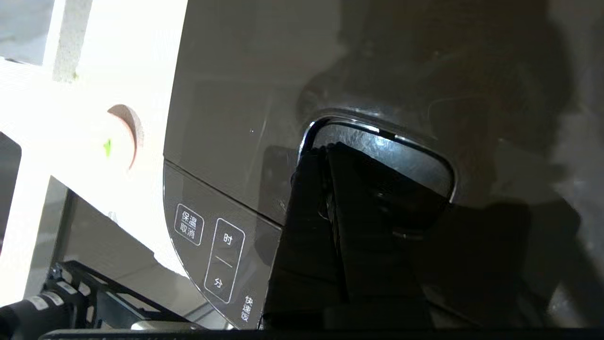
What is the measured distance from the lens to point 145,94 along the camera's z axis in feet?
1.451

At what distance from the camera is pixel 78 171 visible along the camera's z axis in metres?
0.518

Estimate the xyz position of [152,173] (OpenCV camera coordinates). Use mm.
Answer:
(-219, 1, 445)

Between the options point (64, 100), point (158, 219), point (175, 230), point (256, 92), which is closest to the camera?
point (256, 92)

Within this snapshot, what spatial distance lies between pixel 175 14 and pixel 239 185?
0.352m

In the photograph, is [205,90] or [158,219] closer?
[205,90]

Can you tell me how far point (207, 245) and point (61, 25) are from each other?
549mm

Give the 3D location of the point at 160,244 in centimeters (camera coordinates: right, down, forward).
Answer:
(-20.4, 10.5, 43.9)

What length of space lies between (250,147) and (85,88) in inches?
18.89

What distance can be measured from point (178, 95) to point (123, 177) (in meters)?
0.352

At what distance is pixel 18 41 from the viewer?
1.569 ft

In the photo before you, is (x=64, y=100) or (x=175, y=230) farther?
(x=64, y=100)

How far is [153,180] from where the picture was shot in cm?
44.4

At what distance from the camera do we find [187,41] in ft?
0.601

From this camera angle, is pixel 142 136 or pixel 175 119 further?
pixel 142 136

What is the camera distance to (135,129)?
454 mm

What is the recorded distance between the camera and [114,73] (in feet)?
1.531

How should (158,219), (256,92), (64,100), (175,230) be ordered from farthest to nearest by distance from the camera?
(64,100) > (158,219) > (175,230) > (256,92)

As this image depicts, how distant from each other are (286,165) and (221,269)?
0.075 metres

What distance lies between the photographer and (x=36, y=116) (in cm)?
55.8

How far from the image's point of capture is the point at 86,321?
19.04 inches

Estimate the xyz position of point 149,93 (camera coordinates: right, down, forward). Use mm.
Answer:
(-220, -115, 438)

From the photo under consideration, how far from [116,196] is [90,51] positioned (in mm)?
239
